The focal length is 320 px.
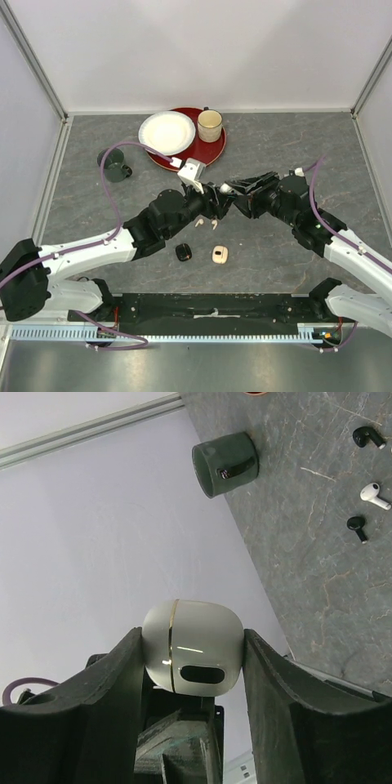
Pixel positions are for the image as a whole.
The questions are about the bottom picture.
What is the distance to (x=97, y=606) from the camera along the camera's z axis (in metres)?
0.787

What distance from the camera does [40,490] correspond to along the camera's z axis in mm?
796

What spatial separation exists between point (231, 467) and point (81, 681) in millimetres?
470

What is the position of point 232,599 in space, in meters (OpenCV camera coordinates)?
(0.094, 0.028, 0.823)

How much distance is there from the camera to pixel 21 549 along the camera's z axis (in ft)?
2.558

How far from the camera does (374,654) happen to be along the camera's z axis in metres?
0.425

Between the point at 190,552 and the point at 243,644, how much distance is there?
0.697 m

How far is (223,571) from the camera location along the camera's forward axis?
825 millimetres

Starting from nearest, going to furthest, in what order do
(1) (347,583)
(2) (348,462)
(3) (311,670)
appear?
(2) (348,462)
(1) (347,583)
(3) (311,670)

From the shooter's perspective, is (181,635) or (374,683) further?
(374,683)

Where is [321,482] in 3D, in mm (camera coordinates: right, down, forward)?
(154, -130, 389)

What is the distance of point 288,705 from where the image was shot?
7.1 cm

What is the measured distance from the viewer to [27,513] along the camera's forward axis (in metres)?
0.788

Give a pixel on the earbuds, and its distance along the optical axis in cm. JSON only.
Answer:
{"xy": [373, 495], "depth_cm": 30.6}

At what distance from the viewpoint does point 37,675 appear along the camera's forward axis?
0.758m

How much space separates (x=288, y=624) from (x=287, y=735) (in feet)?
2.115

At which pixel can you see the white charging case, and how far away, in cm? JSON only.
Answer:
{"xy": [186, 653], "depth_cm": 12.9}

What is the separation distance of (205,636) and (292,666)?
4.2 cm

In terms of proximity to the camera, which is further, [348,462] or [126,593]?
[126,593]
